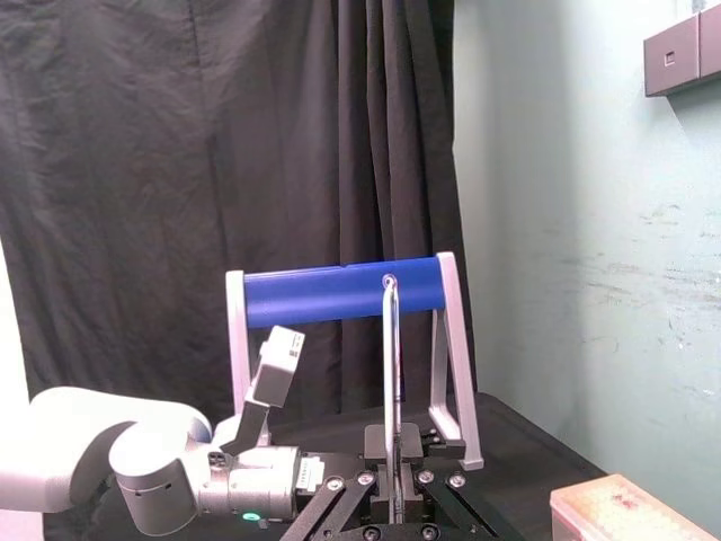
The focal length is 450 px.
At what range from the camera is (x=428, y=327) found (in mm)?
967

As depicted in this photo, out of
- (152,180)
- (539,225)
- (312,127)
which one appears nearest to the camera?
(539,225)

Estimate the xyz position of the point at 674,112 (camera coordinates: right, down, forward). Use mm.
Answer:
(482, -258, 684)

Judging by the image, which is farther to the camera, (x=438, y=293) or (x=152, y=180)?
(x=152, y=180)

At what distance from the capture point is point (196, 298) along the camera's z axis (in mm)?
1276

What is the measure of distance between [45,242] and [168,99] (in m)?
0.575

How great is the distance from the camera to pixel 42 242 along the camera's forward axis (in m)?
1.319

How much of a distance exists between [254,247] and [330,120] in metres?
0.404

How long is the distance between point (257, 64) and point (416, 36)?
19.39 inches

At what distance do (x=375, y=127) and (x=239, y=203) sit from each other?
18.14 inches

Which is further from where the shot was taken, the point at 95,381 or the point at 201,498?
the point at 95,381

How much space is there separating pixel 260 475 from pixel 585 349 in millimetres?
807

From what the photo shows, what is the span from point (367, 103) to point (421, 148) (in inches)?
7.42

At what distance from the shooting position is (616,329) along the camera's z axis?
33.31 inches

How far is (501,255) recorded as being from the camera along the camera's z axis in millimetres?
1215

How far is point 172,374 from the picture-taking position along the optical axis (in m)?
1.307

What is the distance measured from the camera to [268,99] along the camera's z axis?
119.9cm

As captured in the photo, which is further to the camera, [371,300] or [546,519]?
[371,300]

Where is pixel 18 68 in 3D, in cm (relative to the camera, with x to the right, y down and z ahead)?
(-100.9, -61.1, 128.4)

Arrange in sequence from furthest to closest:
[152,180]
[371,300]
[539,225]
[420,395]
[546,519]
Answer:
[152,180], [539,225], [420,395], [371,300], [546,519]

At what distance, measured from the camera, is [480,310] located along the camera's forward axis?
1378 millimetres

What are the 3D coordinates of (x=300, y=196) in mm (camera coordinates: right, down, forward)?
(-176, -220, 1208)

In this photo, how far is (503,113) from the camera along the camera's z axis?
1131 millimetres
